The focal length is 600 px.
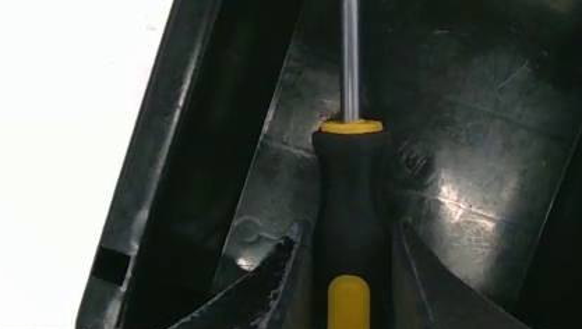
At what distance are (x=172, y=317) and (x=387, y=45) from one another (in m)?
0.102

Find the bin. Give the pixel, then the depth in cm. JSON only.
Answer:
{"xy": [187, 59], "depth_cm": 12.3}

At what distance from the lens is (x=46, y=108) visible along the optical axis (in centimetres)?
21.0

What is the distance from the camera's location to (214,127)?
0.485 ft

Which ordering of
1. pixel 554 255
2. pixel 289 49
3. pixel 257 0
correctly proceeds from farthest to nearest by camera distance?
pixel 289 49 → pixel 554 255 → pixel 257 0

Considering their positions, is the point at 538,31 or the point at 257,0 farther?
the point at 538,31

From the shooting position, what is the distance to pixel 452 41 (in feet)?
0.598

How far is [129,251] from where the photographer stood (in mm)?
130

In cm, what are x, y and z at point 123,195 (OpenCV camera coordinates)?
(-3.4, 0.6, 12.8)

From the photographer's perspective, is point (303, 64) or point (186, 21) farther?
point (303, 64)

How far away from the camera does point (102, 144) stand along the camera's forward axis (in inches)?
8.22

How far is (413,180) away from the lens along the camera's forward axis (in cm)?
18.8

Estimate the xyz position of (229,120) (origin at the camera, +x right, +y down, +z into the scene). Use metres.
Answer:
(-0.015, -0.011, 0.158)

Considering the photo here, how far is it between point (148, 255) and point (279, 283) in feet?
0.151

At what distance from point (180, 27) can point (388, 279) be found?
69 millimetres

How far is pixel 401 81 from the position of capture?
18.6 cm

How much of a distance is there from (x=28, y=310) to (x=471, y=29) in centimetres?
17.6

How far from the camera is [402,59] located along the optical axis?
0.608 feet
